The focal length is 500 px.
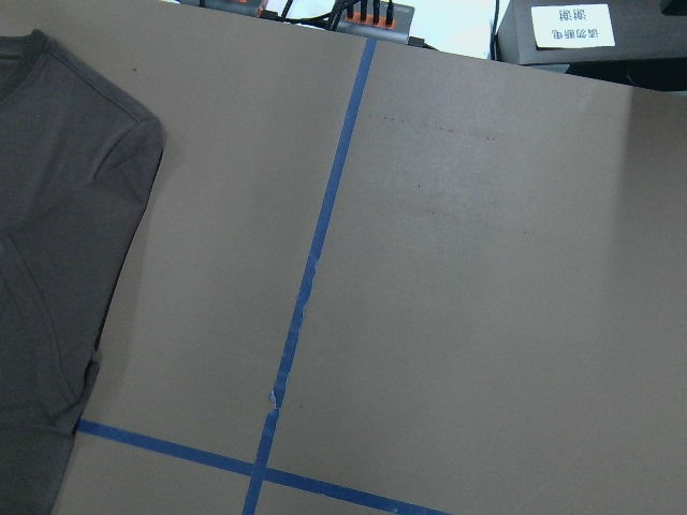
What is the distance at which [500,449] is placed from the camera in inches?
15.68

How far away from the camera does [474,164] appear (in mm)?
448

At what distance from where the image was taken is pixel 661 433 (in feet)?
1.30

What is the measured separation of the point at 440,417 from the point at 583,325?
0.14 meters

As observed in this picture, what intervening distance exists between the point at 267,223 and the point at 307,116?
109 millimetres

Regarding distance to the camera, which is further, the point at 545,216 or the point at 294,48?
the point at 294,48

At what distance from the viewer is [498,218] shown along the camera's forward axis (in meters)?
0.44

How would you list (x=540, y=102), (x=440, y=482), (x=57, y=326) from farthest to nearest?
(x=540, y=102) → (x=57, y=326) → (x=440, y=482)

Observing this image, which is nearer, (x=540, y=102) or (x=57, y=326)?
(x=57, y=326)

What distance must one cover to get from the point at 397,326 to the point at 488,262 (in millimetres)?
97

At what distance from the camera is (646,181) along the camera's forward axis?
44.0cm

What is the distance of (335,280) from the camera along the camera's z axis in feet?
1.41

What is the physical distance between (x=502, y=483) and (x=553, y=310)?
146 mm

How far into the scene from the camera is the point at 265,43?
1.574ft

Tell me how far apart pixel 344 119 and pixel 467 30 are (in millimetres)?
238

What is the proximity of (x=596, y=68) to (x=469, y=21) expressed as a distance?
0.522 feet

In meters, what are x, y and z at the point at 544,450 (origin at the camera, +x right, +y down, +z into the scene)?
(0.160, 0.156, 0.397)

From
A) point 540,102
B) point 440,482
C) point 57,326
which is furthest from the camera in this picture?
point 540,102

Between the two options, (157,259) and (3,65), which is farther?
(3,65)

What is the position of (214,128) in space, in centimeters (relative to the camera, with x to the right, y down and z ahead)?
(-12.2, -11.9, 46.4)

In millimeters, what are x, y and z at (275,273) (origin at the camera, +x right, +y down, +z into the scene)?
(-61, 15, 433)

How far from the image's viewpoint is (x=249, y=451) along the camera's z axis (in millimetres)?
403

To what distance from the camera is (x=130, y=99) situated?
0.47 m
